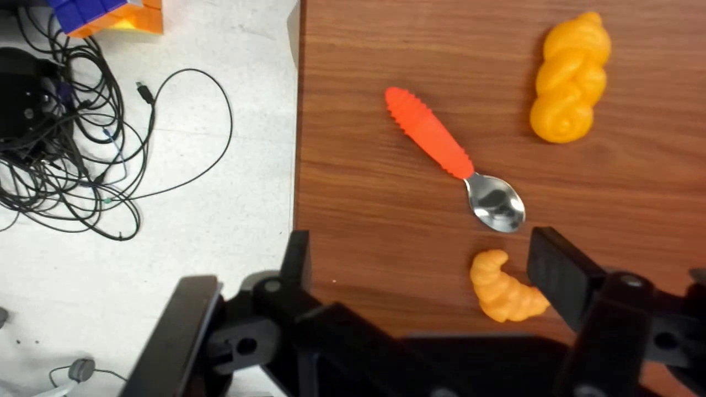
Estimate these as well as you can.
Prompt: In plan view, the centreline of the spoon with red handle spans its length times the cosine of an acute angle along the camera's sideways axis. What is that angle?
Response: ~43 deg

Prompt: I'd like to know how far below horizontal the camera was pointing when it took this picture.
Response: ~73 deg

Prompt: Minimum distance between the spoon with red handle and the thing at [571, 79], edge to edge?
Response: ~3.8 centimetres

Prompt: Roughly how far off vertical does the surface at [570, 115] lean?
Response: ~83 deg

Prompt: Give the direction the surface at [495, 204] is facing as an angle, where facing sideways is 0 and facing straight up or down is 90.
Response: ~81 deg

